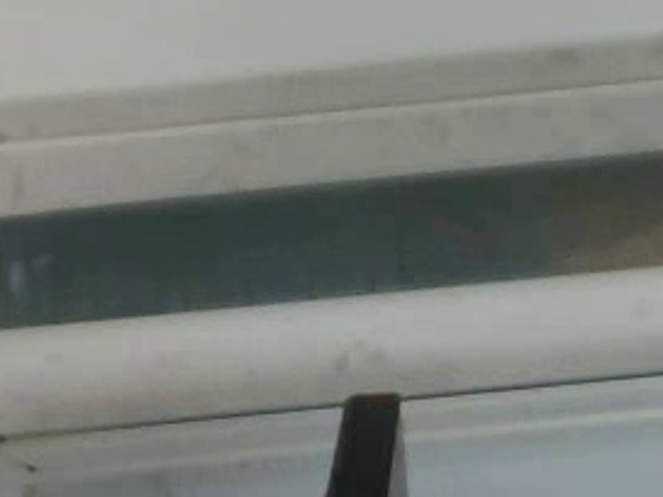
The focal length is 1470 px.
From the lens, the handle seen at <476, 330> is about 0.298 meters away.
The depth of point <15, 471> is 0.587 meters.
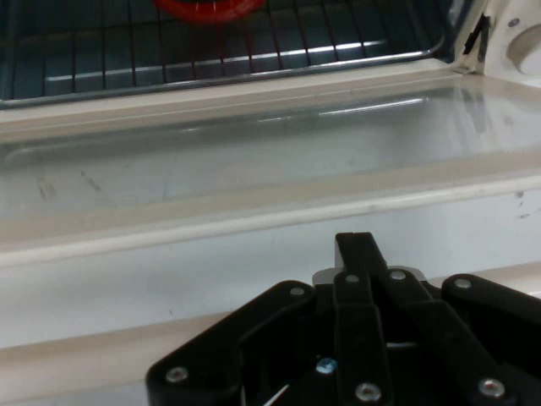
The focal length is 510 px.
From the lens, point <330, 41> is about 0.468 meters away.
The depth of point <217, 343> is 0.120 meters.
